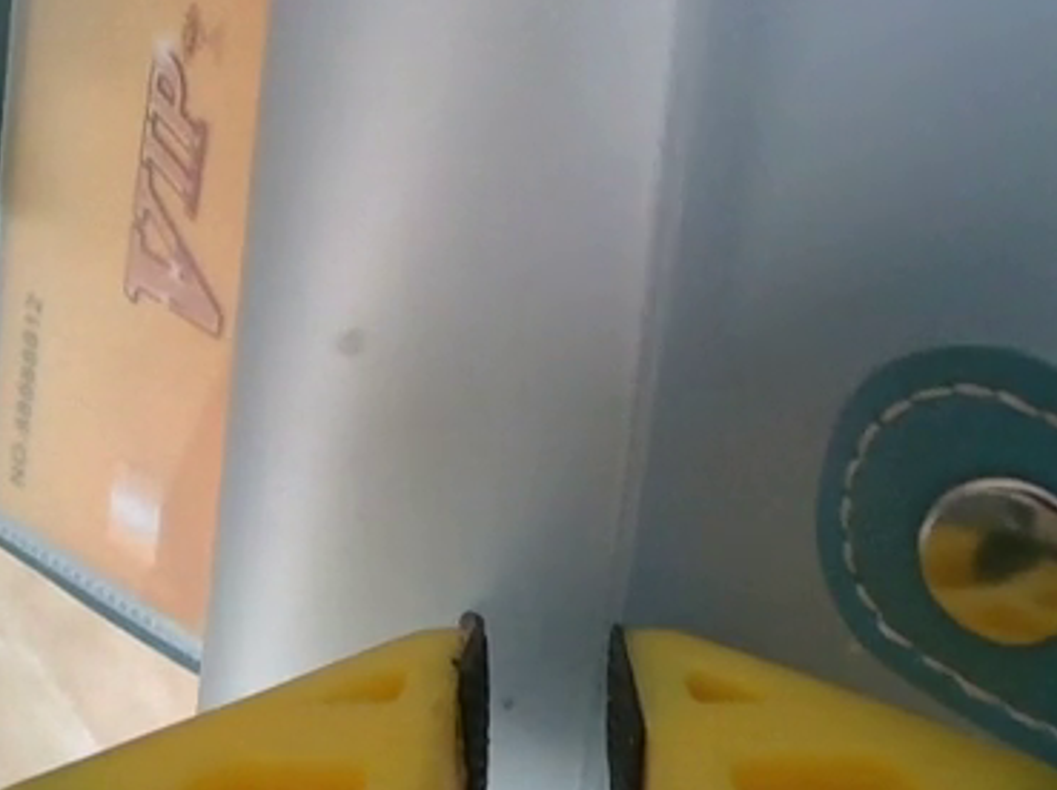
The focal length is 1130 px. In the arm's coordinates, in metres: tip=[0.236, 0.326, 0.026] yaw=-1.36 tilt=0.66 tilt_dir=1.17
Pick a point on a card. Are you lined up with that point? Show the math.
Card: pixel (144, 193)
Where the gripper would land if lowered straight down: (584, 658)
Gap right in the picture ~ -0.056 m
Gap up in the picture ~ 0.040 m
Picture right, in the arm's axes = (cos(yaw), sin(yaw)) = (cos(-1.36), sin(-1.36)) = (0.209, -0.978)
Picture up, in the arm's axes = (-sin(yaw), cos(yaw)) = (0.978, 0.209)
Move = gap right * picture right + gap up * picture up = -0.056 * (0.209, -0.978) + 0.040 * (0.978, 0.209) = (0.027, 0.063) m
New position = tip + move = (0.236, 0.326) + (0.027, 0.063) = (0.263, 0.389) m
Distance to move = sqrt(0.027**2 + 0.063**2) = 0.069 m
Lined up (within 0.02 m)? 0.069 >= 0.02, so no
